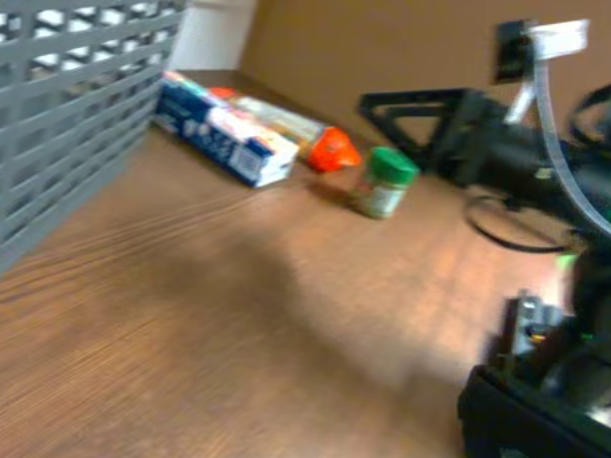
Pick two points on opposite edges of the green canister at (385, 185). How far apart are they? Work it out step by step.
Actual size: about 6.1 cm
Edge pixels: (364, 172), (401, 195)
Size in pixels = sqrt((401 - 364)^2 + (195 - 172)^2) = 44 px
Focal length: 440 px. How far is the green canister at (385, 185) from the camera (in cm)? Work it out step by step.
Distance from the camera = focal length * actual size / size in pixels = 440 * 6.1 / 44 = 61.0 cm
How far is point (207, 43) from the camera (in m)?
0.944
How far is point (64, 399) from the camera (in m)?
0.264
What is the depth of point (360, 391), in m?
0.350
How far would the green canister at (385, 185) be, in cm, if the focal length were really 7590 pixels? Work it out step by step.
Distance from the camera = focal length * actual size / size in pixels = 7590 * 6.1 / 44 = 1052.2 cm
